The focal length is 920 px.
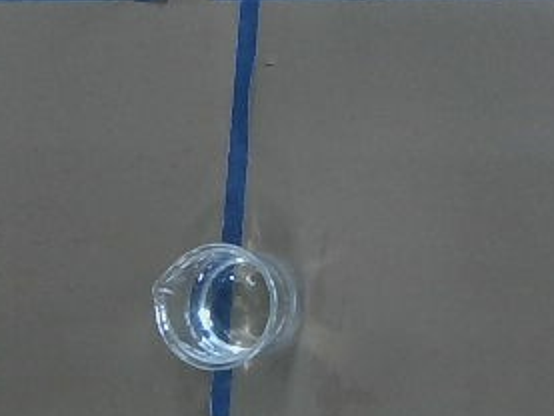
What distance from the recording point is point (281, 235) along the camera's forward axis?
1.429 ft

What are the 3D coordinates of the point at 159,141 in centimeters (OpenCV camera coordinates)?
(-5.6, -3.3, 45.5)

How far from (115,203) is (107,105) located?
0.048 metres

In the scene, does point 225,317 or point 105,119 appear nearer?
point 225,317

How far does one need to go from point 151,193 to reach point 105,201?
23mm

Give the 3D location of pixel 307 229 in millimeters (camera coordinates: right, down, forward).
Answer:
(14, 10, 433)

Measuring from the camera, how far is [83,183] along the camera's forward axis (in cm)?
46.4

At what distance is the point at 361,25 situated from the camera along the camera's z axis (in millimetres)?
432

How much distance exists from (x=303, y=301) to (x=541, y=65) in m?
0.153

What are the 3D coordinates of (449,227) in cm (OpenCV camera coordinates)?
(7.7, 0.9, 41.5)

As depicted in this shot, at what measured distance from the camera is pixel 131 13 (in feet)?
1.523

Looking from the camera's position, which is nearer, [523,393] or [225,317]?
[523,393]

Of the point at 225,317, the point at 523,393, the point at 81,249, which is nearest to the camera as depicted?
the point at 523,393

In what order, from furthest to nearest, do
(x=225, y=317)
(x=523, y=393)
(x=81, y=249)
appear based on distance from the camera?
(x=81, y=249), (x=225, y=317), (x=523, y=393)

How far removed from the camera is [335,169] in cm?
43.1

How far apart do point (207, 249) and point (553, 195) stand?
0.153 meters

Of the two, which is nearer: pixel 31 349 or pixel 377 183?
pixel 377 183

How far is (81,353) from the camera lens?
45.8cm

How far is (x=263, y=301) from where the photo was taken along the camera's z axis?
43.3cm

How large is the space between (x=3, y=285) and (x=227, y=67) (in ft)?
0.494

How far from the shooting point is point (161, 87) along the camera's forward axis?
457mm

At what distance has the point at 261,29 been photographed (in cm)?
44.6

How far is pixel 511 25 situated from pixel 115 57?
7.65 inches
